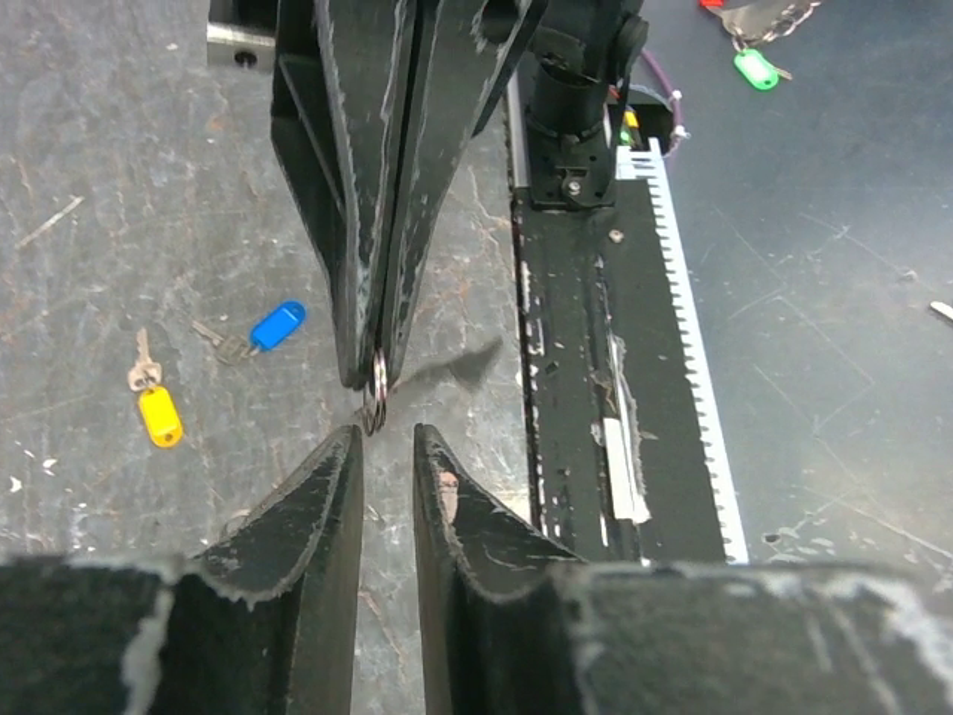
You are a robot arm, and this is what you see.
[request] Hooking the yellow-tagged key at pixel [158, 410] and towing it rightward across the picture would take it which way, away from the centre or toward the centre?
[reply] toward the centre
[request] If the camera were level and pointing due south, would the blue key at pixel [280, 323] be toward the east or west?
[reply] east
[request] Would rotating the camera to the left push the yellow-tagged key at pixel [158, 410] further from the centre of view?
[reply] no
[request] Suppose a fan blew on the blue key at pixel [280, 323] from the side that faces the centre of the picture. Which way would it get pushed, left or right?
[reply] left
